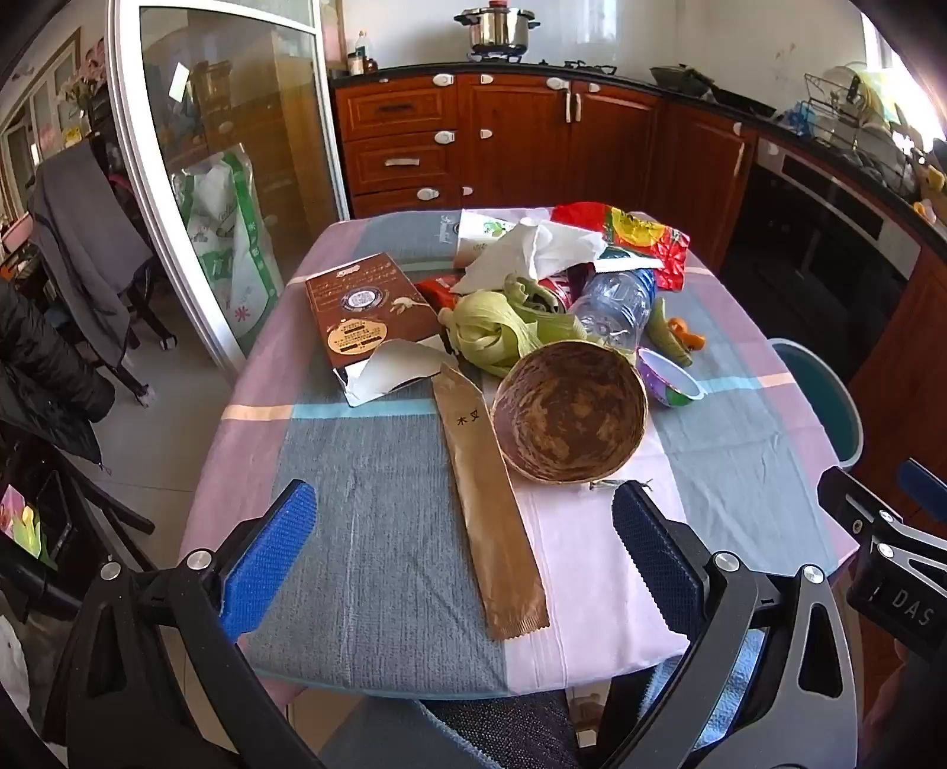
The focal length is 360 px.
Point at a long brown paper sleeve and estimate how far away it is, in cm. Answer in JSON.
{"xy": [489, 503], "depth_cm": 21.7}
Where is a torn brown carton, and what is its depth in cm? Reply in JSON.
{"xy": [370, 311], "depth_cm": 32.8}
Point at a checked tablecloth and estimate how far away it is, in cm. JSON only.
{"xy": [379, 503], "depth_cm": 22.5}
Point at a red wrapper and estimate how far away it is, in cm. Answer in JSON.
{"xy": [646, 237], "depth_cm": 36.9}
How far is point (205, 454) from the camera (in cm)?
78.7
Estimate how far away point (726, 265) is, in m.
0.921
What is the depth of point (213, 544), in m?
0.194
